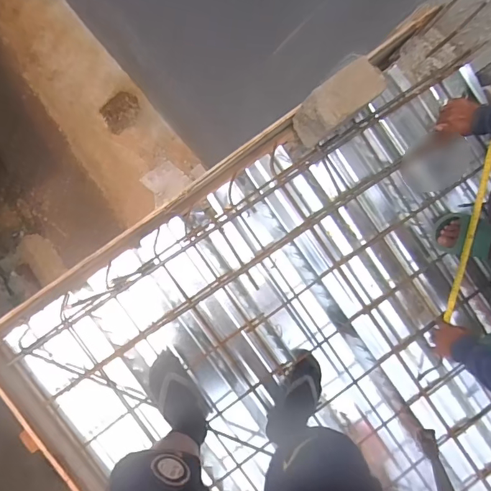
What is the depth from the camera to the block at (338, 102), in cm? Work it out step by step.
Edge pixels: (296, 134), (378, 68)
True size parallel to the image plane ~ 26.6 cm
Size in pixels = sqrt((378 - 296)**2 + (134 - 68)**2) = 105 px
Focal length ~ 440 px
Distance = focal length * true size / size in pixels = 440 * 26.6 / 105 = 111.5 cm
